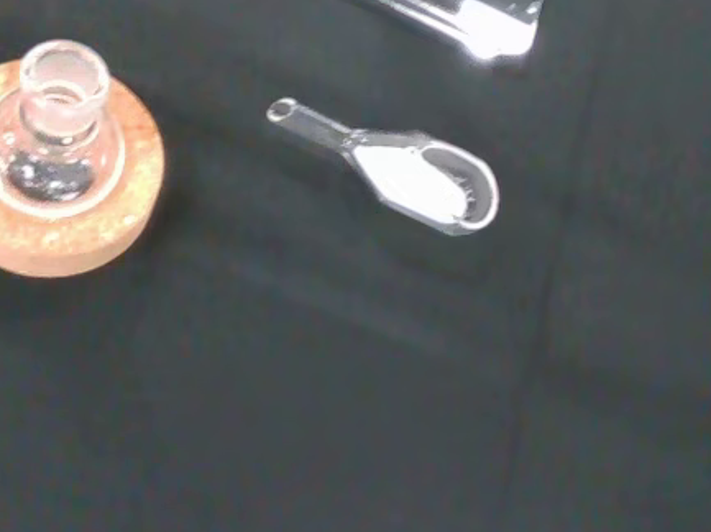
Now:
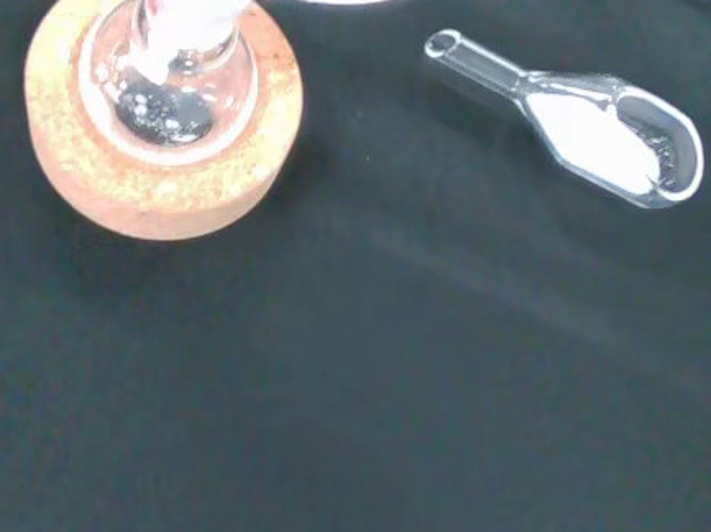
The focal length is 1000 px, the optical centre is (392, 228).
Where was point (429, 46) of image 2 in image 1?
[270, 112]
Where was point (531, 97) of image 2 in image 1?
[356, 150]
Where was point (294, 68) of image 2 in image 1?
[156, 136]
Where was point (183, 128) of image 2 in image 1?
[64, 188]
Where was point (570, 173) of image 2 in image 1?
[390, 209]
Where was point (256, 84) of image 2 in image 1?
[124, 151]
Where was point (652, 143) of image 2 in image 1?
[459, 183]
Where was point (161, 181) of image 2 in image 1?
[48, 231]
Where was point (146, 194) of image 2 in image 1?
[36, 242]
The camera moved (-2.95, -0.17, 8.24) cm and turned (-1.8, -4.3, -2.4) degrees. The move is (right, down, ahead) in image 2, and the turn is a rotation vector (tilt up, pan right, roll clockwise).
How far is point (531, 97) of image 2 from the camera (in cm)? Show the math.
In image 1: (356, 150)
Lens distortion: small
Corrected for the turn = (356, 150) rotated by (1.8, 4.3, 2.4) degrees = (435, 118)
Shift in x = 435 - 531 = -96 px
Pixels from centre = 435 - 392 = 43 px
Depth = (focal length · move right - pixels from centre · move ahead) / shift = (1000 · (-2.95) - 43 · 8.24) / (-96) = (-2950 - 354.32) / (-96) = -3304.32 / (-96) = 34.4 cm
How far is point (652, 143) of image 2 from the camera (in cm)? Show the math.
In image 1: (459, 183)
Lens distortion: small
Corrected for the turn = (459, 183) rotated by (1.8, 4.3, 2.4) degrees = (538, 155)
Shift in x = 538 - 652 = -114 px
Pixels from centre = 538 - 392 = 146 px
Depth = (focal length · move right - pixels from centre · move ahead) / shift = (1000 · (-2.95) - 146 · 8.24) / (-114) = (-2950 - 1203.04) / (-114) = -4153.04 / (-114) = 36.4 cm
